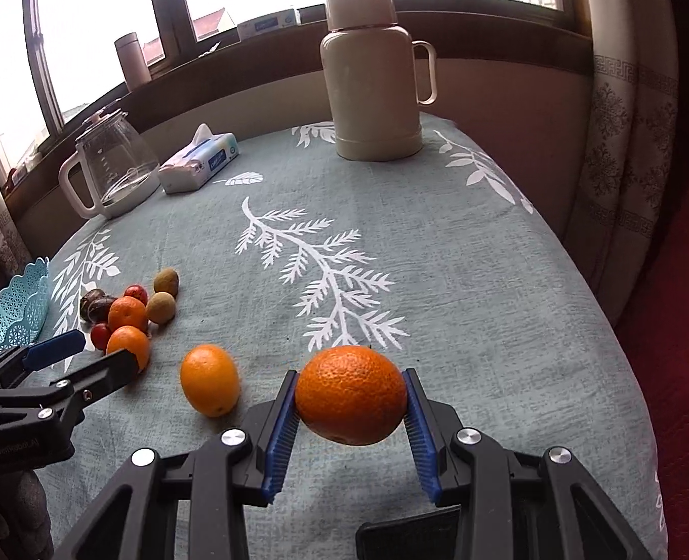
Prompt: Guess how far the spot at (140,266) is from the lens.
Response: 12.5 inches.

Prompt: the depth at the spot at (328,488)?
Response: 5.0 inches.

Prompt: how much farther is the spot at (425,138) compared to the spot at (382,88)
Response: 3.7 inches.

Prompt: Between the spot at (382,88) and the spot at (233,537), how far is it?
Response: 16.2 inches.

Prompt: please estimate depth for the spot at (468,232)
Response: 9.8 inches.

